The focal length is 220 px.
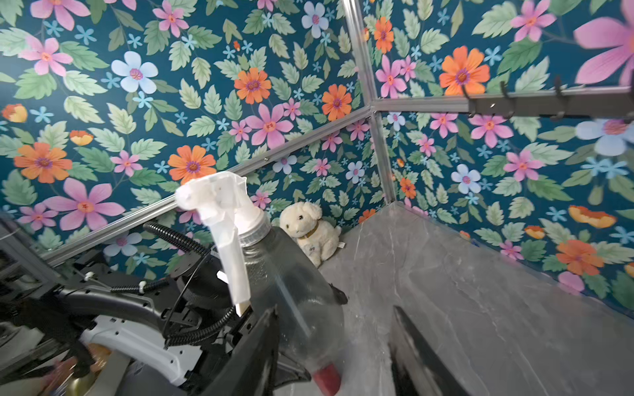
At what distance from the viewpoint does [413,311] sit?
0.57 metres

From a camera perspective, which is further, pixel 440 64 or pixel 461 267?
pixel 461 267

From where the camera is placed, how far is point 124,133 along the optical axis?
560mm

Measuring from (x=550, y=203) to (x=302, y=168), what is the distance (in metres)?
0.66

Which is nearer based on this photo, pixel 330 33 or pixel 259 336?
pixel 259 336

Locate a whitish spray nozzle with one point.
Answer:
(223, 209)

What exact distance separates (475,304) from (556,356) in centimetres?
14.4

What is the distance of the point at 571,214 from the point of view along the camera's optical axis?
1.478 feet

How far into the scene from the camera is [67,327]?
14.23 inches

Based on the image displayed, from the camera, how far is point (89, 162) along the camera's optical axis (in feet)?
1.79

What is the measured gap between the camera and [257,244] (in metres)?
0.18

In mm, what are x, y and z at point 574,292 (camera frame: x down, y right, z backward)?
(206, 546, -491)

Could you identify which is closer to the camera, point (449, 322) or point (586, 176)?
point (586, 176)

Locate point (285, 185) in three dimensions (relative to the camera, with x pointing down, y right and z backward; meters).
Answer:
(-0.027, -0.149, -0.792)

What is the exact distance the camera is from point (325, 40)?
0.71 metres

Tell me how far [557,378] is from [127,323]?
77.2cm

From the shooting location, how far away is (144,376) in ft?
2.13

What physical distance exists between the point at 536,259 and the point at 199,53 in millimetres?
983

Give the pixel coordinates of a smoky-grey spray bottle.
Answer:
[291, 291]
